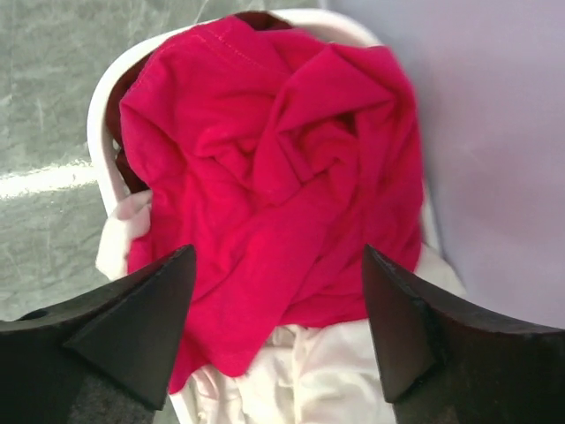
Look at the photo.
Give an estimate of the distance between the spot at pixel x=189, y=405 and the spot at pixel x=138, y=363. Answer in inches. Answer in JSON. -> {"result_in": 7.8}
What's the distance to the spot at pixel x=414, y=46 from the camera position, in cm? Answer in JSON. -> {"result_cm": 27.2}
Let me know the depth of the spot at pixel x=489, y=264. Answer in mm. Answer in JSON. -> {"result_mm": 246}
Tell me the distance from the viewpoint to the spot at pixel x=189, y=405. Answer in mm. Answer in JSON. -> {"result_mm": 258}
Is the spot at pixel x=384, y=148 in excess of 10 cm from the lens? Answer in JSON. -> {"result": true}
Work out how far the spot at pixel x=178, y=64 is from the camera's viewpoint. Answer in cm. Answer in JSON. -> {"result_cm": 21.1}
